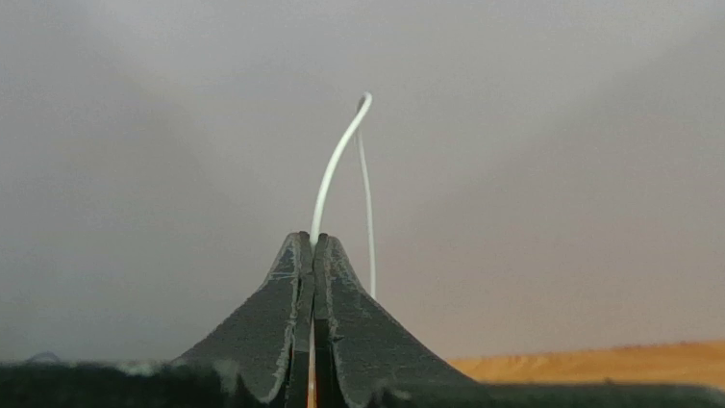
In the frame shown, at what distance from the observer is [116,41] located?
0.431m

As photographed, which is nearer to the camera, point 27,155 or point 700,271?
point 27,155

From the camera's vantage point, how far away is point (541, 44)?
19.90 inches

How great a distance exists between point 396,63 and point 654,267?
17.74 inches

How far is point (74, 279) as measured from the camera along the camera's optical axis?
23.21 inches

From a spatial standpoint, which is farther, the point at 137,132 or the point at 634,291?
the point at 634,291

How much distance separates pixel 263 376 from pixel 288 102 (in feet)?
1.441

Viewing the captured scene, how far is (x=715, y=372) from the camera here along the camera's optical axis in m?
0.866

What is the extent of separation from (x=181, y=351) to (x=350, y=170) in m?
0.311

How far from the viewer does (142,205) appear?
0.541 m

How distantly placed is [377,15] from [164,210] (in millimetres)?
255

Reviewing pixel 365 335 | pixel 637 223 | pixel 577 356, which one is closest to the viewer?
pixel 365 335

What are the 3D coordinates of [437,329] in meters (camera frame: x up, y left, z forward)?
(-0.149, -0.088, 0.762)

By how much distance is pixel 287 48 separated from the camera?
1.517 feet

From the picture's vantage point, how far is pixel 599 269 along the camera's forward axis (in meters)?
0.740

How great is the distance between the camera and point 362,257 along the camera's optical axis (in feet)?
2.117

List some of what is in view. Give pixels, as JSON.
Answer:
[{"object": "white cable", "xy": [334, 161]}]

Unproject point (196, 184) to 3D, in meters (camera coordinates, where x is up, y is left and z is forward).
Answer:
(0.017, 0.145, 0.536)
